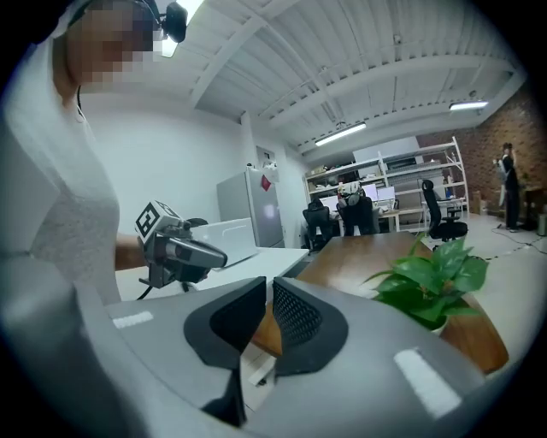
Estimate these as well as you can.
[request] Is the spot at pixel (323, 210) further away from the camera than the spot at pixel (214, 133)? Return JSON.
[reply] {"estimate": true}
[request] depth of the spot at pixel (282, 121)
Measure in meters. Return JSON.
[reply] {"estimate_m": 2.20}
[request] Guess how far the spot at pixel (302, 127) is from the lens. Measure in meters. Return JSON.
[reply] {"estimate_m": 2.73}
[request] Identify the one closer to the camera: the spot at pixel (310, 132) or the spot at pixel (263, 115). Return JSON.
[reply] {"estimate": "spot at pixel (263, 115)"}
